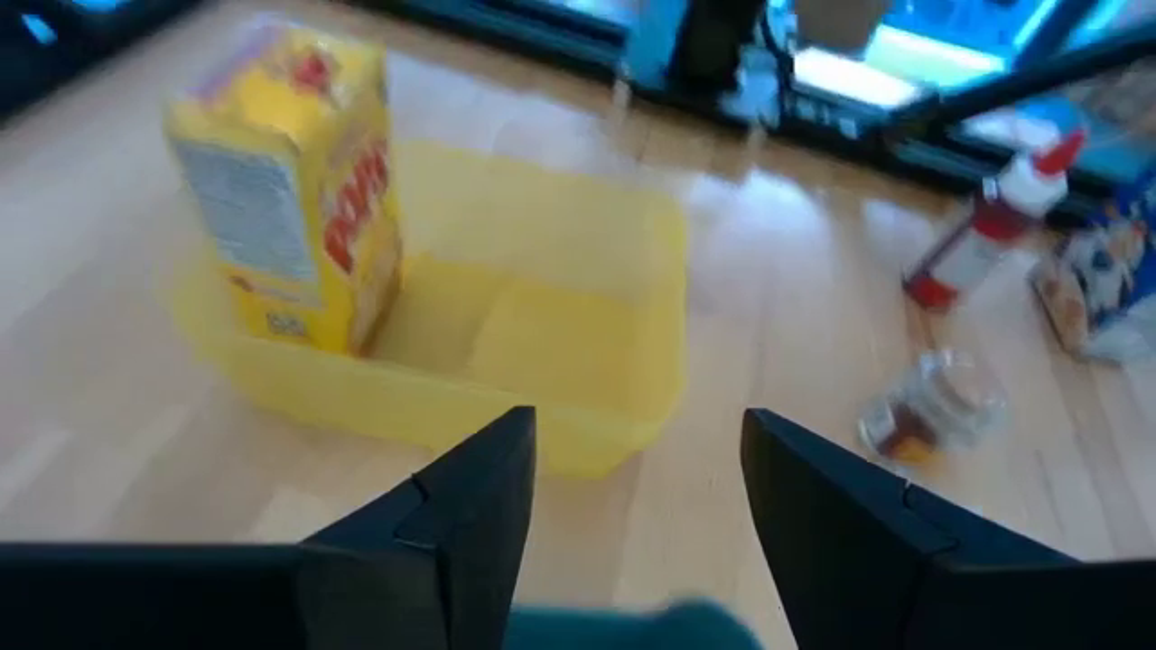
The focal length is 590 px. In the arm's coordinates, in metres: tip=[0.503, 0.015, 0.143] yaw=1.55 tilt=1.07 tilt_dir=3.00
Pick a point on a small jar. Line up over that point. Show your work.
Small jar: pixel (932, 416)
Where the gripper would land: (549, 600)
Gap right in the image ≈ 0.167 m
Gap up in the image ≈ 0.081 m
Image right, in the arm's axes = (cos(yaw), sin(yaw)) = (cos(1.55), sin(1.55)) = (0.021, 1.000)
Image up, in the arm's axes = (-sin(yaw), cos(yaw)) = (-1.000, 0.021)
Move = gap right * image right + gap up * image up = 0.167 * (0.021, 1.000) + 0.081 * (-1.000, 0.021) = (-0.077, 0.169) m
Goal = tip + move = (0.503, 0.015) + (-0.077, 0.169) = (0.426, 0.184) m
Distance to move = sqrt((-0.077)^2 + 0.169^2) = 0.186 m
Lined up to begin with (within 0.02 m)? 0.186 >= 0.02, so no
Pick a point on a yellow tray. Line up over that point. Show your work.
Yellow tray: pixel (535, 322)
Where the gripper would land: (549, 600)
Gap right in the image ≈ -0.008 m
Gap up in the image ≈ 0.145 m
Image right, in the arm's axes = (cos(yaw), sin(yaw)) = (cos(1.55), sin(1.55)) = (0.021, 1.000)
Image up, in the arm's axes = (-sin(yaw), cos(yaw)) = (-1.000, 0.021)
Move = gap right * image right + gap up * image up = -0.008 * (0.021, 1.000) + 0.145 * (-1.000, 0.021) = (-0.145, -0.005) m
Goal = tip + move = (0.503, 0.015) + (-0.145, -0.005) = (0.358, 0.010) m
Distance to move = sqrt((-0.145)^2 + (-0.005)^2) = 0.145 m
Lined up to begin with (within 0.02 m)? 0.145 >= 0.02, so no
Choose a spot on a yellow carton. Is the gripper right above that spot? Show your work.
Yellow carton: pixel (279, 125)
Where the gripper would land: (549, 600)
Gap right in the image ≈ -0.098 m
Gap up in the image ≈ 0.098 m
Image right, in the arm's axes = (cos(yaw), sin(yaw)) = (cos(1.55), sin(1.55)) = (0.021, 1.000)
Image up, in the arm's axes = (-sin(yaw), cos(yaw)) = (-1.000, 0.021)
Move = gap right * image right + gap up * image up = -0.098 * (0.021, 1.000) + 0.098 * (-1.000, 0.021) = (-0.100, -0.096) m
Goal = tip + move = (0.503, 0.015) + (-0.100, -0.096) = (0.403, -0.081) m
Distance to move = sqrt((-0.100)^2 + (-0.096)^2) = 0.139 m
Lined up (within 0.02 m)? 0.139 >= 0.02, so no
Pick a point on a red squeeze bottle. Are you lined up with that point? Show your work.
Red squeeze bottle: pixel (1017, 197)
Where the gripper would land: (549, 600)
Gap right in the image ≈ 0.232 m
Gap up in the image ≈ 0.194 m
Image right, in the arm's axes = (cos(yaw), sin(yaw)) = (cos(1.55), sin(1.55)) = (0.021, 1.000)
Image up, in the arm's axes = (-sin(yaw), cos(yaw)) = (-1.000, 0.021)
Move = gap right * image right + gap up * image up = 0.232 * (0.021, 1.000) + 0.194 * (-1.000, 0.021) = (-0.189, 0.236) m
Goal = tip + move = (0.503, 0.015) + (-0.189, 0.236) = (0.314, 0.251) m
Distance to move = sqrt((-0.189)^2 + 0.236^2) = 0.302 m
Lined up (within 0.02 m)? 0.302 >= 0.02, so no
